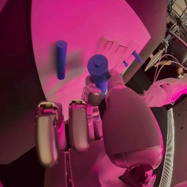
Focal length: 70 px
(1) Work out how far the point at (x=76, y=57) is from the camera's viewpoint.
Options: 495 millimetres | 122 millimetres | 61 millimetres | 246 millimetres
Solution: 122 millimetres
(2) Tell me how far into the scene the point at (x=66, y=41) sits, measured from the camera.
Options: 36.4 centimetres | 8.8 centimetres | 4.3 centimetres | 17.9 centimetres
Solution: 8.8 centimetres
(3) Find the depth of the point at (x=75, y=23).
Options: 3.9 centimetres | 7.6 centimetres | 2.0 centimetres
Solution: 7.6 centimetres
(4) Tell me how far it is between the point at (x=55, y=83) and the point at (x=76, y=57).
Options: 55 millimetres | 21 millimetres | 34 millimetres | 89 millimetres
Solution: 55 millimetres
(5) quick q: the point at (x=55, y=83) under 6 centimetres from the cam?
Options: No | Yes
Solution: No
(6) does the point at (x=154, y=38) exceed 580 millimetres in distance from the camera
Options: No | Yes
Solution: No
